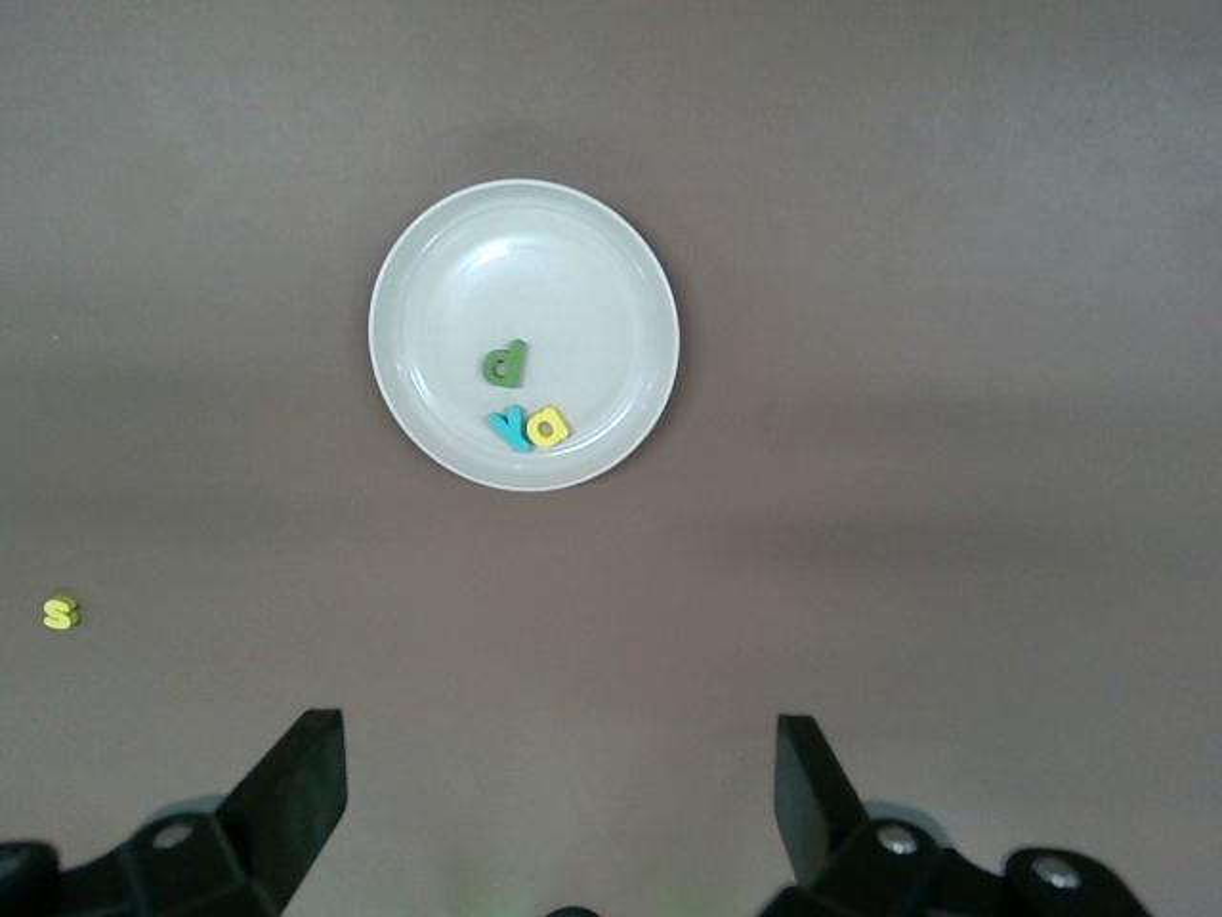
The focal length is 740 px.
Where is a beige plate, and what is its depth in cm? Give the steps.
Position in the image: (457, 285)
Edges: (524, 180), (524, 491)
Apparent size = 491 - 180 = 311 px
Actual size: about 19.9 cm
Depth = focal length * actual size / apparent size = 740 * 19.9 / 311 = 47.4 cm
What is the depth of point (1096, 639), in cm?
54.4
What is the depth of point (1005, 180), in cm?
45.8
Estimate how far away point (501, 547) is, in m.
0.54
